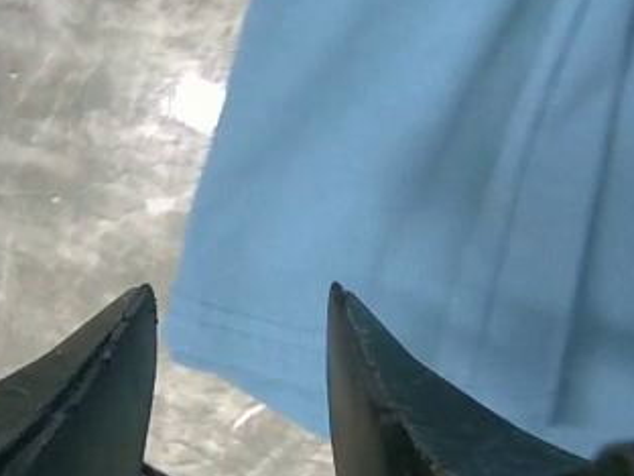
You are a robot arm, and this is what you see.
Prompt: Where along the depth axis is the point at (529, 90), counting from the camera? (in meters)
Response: 0.202

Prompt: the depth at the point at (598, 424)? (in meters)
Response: 0.218

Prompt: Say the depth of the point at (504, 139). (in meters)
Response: 0.208

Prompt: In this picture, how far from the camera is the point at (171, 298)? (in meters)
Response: 0.244

